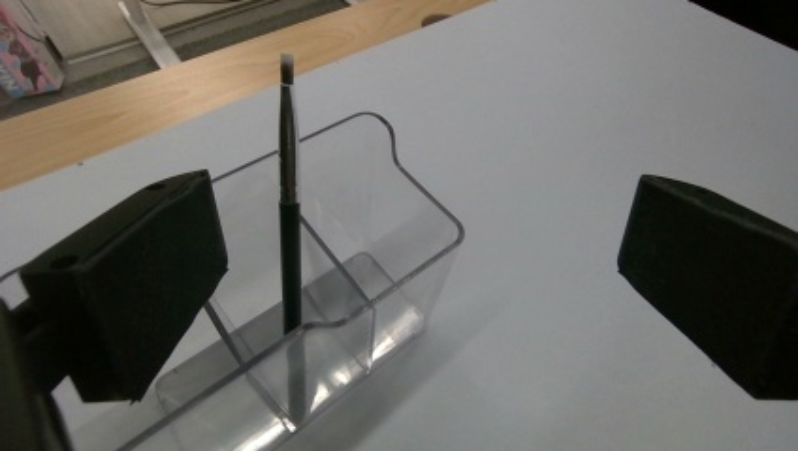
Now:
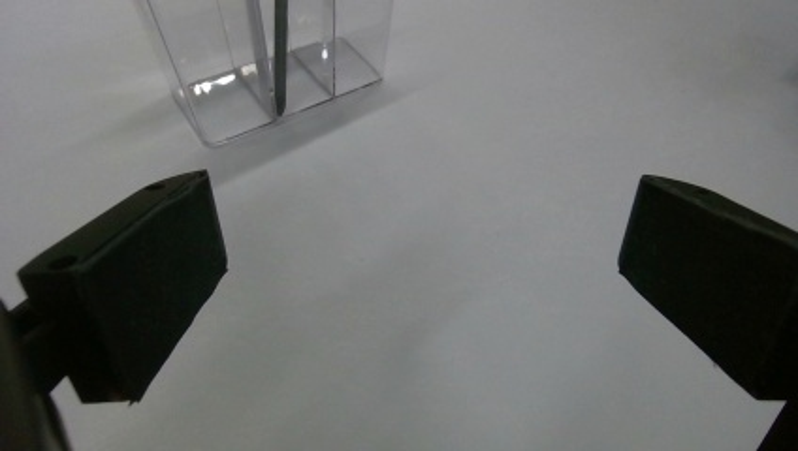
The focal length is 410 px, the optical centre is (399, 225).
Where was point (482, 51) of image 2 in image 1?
[545, 246]
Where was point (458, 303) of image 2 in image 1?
out of view
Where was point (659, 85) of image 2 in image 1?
hidden
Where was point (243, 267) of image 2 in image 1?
out of view
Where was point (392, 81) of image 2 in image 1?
[439, 327]
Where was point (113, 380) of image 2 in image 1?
on the gripper
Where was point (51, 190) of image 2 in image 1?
out of view
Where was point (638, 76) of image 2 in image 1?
hidden
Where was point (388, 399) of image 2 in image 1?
out of view
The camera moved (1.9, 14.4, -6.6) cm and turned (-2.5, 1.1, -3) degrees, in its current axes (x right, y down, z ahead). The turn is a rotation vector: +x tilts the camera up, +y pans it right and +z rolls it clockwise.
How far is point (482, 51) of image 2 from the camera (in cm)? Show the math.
In image 1: (545, 246)
Lens distortion: small
With the camera's turn undone = (545, 246) rotated by (2.5, -1.1, 3) degrees = (535, 235)
Disparity in y = 235 − 51 = 184 px
Pixels from centre = 235 − 225 = 10 px
Depth = (focal length × move down − pixels from centre × move ahead) / disparity = (410 × 14.4 − 10 × (-6.6)) / 184 = (5904 − (-66)) / 184 = 5970 / 184 = 32.4 cm
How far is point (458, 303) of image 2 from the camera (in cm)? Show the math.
In image 1: out of view, so can't triangulate
Depth ≈ 20.2 cm
